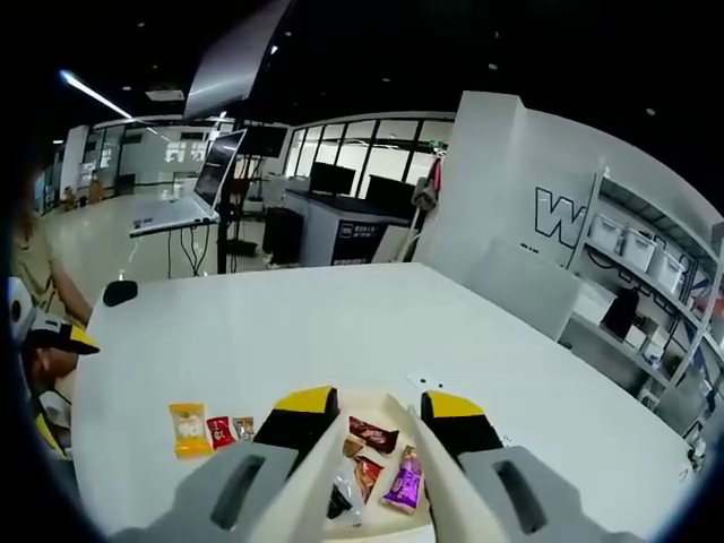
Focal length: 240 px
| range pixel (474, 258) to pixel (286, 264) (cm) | 202 |
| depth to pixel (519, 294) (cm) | 82 |
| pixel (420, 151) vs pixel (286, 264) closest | pixel (286, 264) |
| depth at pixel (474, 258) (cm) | 233 |
